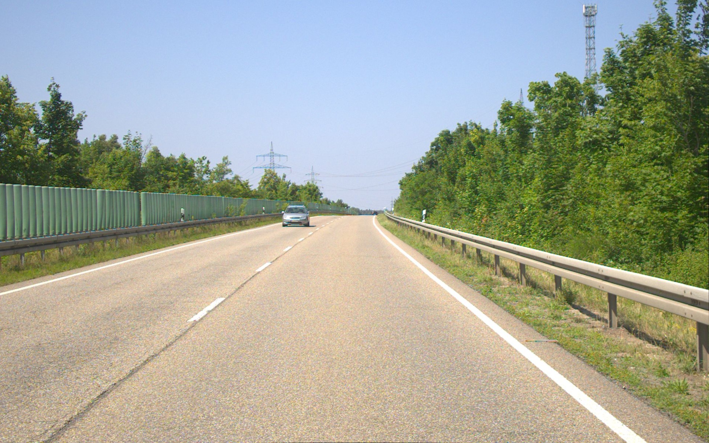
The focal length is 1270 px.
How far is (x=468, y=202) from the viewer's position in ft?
262

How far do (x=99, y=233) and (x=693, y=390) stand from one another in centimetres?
2625

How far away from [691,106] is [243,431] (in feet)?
68.7

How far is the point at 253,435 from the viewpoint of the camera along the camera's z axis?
8.27 meters

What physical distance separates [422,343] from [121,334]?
3483 mm

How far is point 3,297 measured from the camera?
20067 mm

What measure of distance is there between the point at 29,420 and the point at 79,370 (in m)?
2.64

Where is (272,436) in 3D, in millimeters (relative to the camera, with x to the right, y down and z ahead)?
(-521, 1428, 8284)

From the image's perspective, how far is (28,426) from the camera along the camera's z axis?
8578mm

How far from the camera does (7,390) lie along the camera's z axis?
10332 millimetres

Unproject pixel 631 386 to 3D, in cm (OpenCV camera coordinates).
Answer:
(240, 144, 1087)

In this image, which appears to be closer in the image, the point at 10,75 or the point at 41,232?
the point at 41,232

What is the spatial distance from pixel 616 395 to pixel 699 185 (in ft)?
58.6

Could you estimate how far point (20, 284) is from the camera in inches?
916

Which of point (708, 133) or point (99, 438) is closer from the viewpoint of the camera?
point (99, 438)

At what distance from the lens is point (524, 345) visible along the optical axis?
13.8 m

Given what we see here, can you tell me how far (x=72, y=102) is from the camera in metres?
55.7

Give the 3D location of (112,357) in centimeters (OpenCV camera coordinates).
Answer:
(-236, 137, 1245)

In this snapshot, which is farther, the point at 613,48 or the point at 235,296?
the point at 613,48

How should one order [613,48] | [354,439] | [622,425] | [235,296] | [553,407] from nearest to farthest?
[354,439], [622,425], [553,407], [235,296], [613,48]

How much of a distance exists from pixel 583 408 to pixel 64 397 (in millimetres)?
3999

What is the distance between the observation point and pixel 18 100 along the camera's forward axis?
164 feet

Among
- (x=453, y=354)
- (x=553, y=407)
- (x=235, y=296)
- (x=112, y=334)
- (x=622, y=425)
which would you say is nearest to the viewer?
(x=622, y=425)
